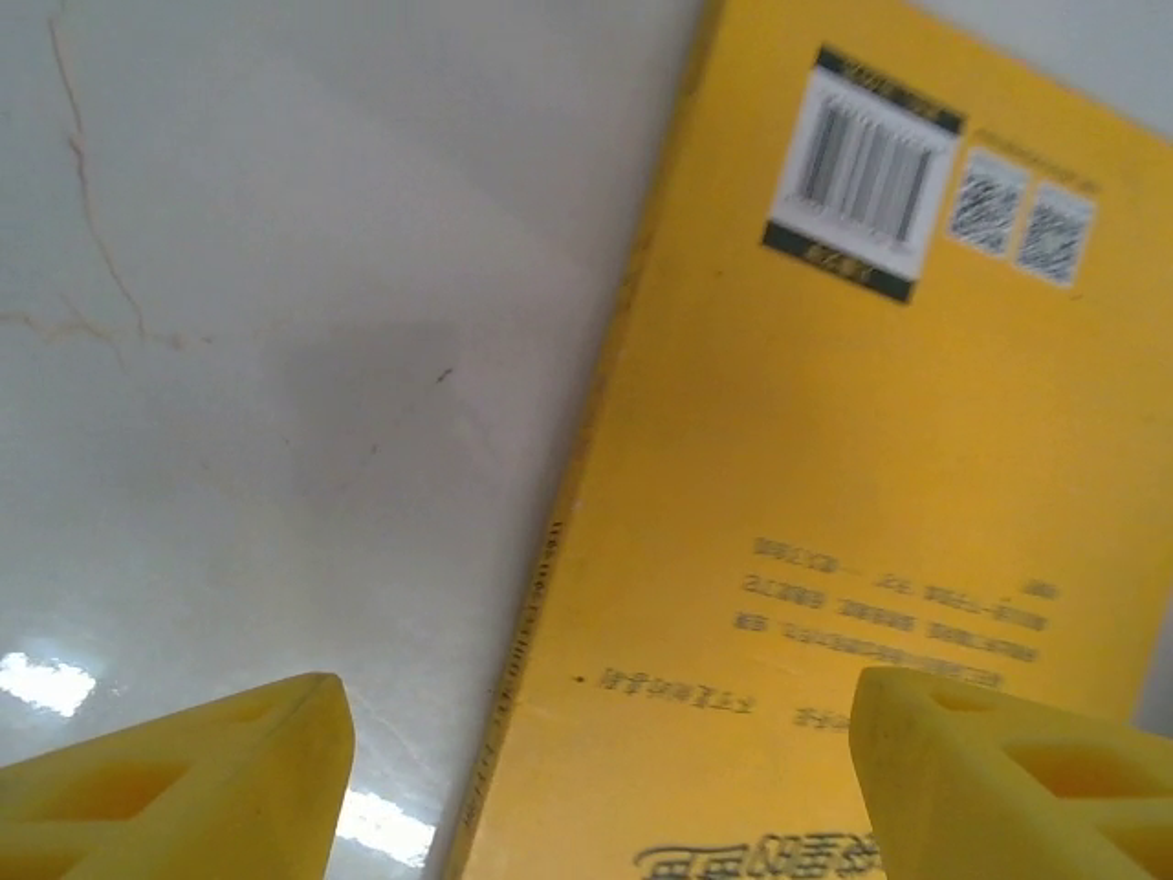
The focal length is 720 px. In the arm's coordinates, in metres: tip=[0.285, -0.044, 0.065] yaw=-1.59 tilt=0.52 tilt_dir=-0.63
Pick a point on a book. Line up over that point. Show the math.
Book: pixel (862, 512)
Spot straight below the gripper: (542, 629)
Offset right in the image ~ 0.064 m
Offset up in the image ~ 0.017 m
Image right, in the arm's axes = (cos(yaw), sin(yaw)) = (cos(-1.59), sin(-1.59)) = (-0.019, -1.000)
Image up, in the arm's axes = (-sin(yaw), cos(yaw)) = (1.000, -0.019)
Move = offset right * image right + offset up * image up = 0.064 * (-0.019, -1.000) + 0.017 * (1.000, -0.019) = (0.016, -0.064) m
New position = tip + move = (0.285, -0.044) + (0.016, -0.064) = (0.301, -0.108) m
Distance to move = sqrt(0.016**2 + (-0.064)**2) = 0.066 m
Lined up before moving (within 0.02 m)? 0.066 >= 0.02, so no
